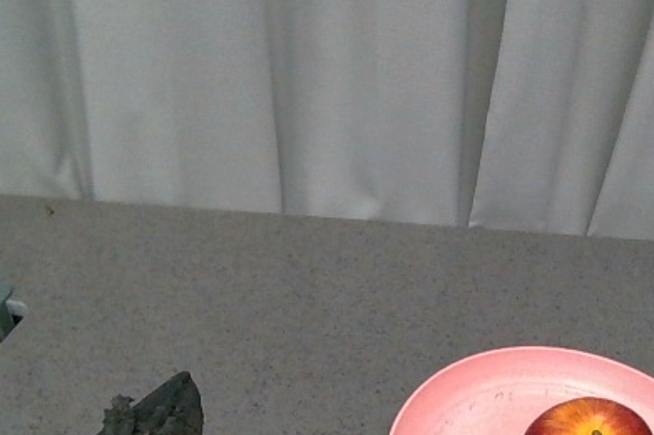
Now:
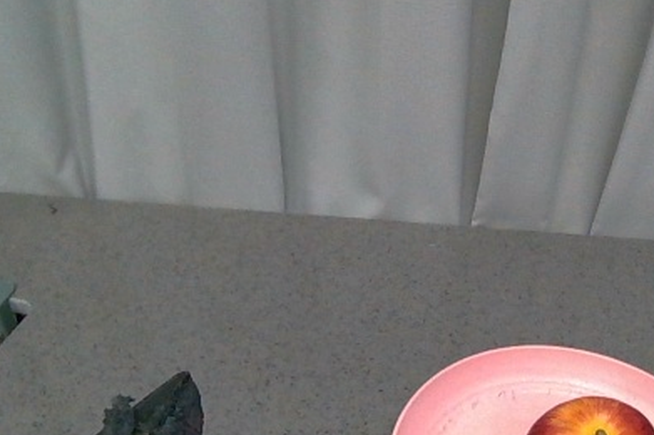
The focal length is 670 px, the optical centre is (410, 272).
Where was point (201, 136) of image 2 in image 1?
[198, 137]
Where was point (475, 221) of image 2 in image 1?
[473, 222]
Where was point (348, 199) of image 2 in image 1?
[346, 201]
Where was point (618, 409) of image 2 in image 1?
[614, 409]
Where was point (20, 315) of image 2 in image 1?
[17, 317]
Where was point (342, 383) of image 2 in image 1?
[339, 385]
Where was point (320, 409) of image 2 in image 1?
[317, 410]
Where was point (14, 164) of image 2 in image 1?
[11, 166]
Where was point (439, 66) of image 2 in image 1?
[435, 67]
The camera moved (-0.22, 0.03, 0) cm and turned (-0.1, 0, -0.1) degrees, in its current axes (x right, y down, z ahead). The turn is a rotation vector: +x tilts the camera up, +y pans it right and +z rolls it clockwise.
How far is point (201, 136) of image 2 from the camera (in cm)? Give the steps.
Same point in image 1: (198, 137)
Lens distortion: small
Corrected for the turn = (198, 137) rotated by (0.1, 0, 0.1) degrees = (198, 135)
Parallax in x = 198 - 201 = -3 px, too small to triangulate
Depth by eye ≈ 68.3 cm
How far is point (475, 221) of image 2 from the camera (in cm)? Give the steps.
Same point in image 1: (473, 222)
Lens distortion: small
Corrected for the turn = (473, 222) rotated by (0.1, 0, 0.1) degrees = (473, 221)
Parallax in x = 473 - 475 = -2 px, too small to triangulate
Depth by eye ≈ 71.0 cm
